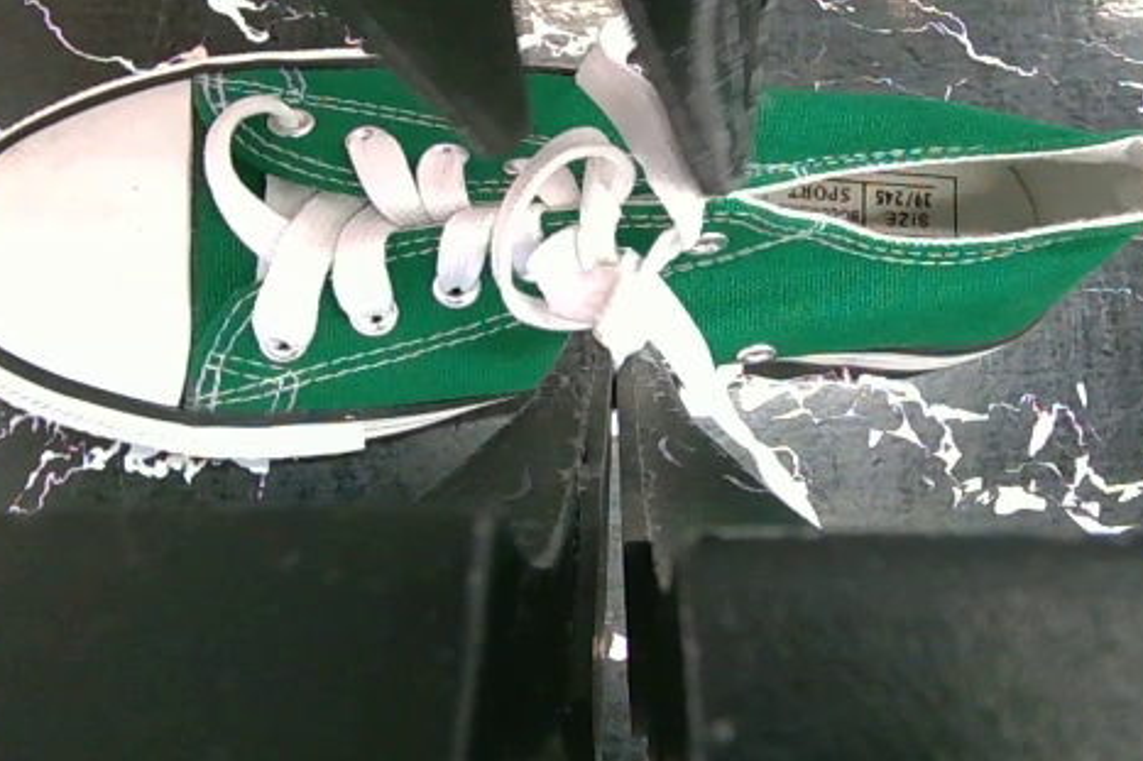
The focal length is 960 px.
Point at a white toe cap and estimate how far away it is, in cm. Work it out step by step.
Location: (69, 233)
Edges: (65, 374), (68, 115)
Size in pixels = sqrt((68 - 65)**2 + (374 - 115)**2) = 259 px
Real size ~ 5.5 cm
Distance from the camera = focal length * real size / size in pixels = 960 * 5.5 / 259 = 20.4 cm
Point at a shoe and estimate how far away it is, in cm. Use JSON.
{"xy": [204, 263], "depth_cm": 19.0}
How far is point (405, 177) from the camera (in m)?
0.191
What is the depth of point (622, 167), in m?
0.172
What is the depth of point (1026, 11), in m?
0.285
